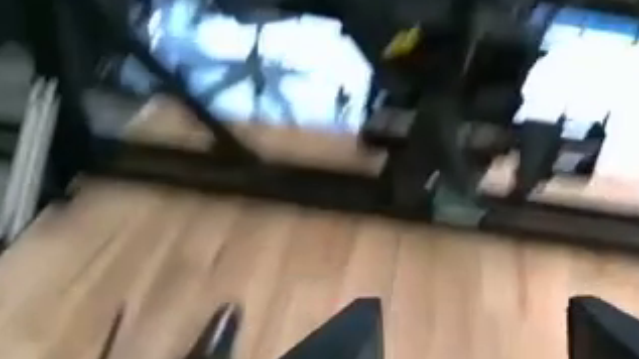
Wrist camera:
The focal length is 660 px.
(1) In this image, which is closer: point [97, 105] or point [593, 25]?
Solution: Point [97, 105] is in front.
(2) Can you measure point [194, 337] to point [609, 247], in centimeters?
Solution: I'd say 43.7 cm.
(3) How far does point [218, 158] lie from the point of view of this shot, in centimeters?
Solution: 76.4 cm from the camera.
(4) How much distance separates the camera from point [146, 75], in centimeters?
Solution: That's 66.9 cm.
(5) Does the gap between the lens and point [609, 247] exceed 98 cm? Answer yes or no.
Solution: no
